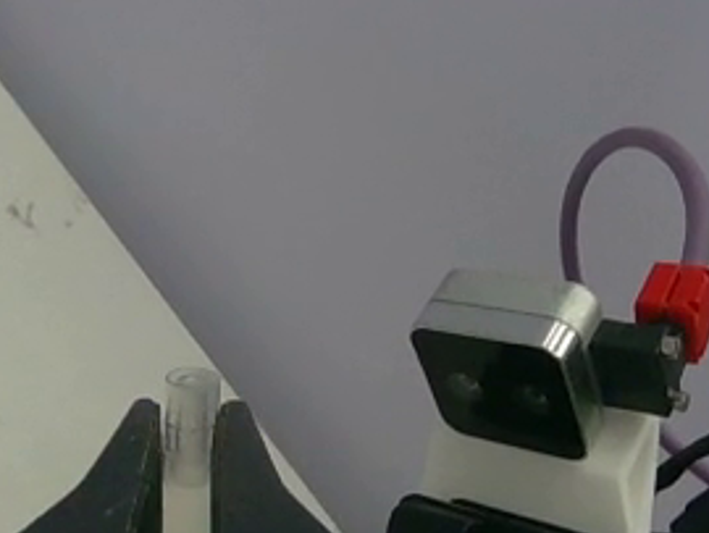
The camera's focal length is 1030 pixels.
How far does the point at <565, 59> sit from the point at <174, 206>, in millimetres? Just about 327 mm.
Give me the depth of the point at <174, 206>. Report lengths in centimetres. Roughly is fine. Maybe 84 cm.
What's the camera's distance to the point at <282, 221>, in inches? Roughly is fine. I'd estimate 32 in.
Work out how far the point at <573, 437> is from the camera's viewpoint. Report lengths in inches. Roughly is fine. I'd estimate 10 in.
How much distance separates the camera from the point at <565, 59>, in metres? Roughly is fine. That's 0.73 m.
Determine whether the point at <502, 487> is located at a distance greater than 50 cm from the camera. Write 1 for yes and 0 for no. 0
